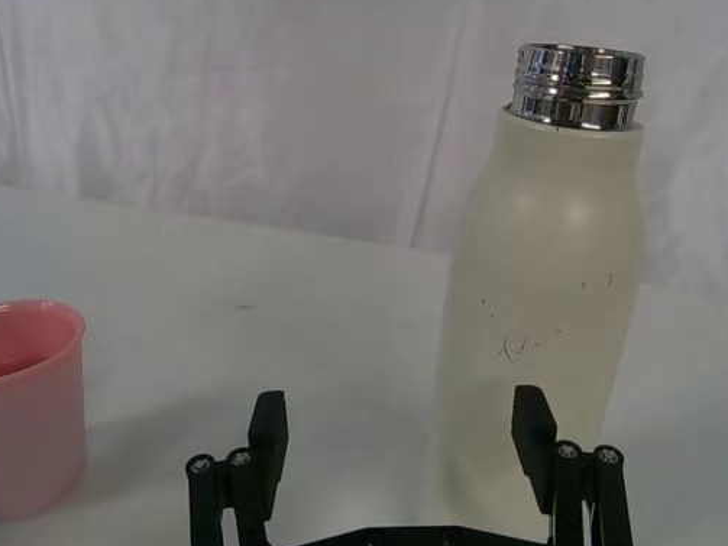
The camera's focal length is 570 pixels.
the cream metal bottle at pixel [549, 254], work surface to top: 22.0 centimetres
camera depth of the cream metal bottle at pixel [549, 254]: 19.3 centimetres
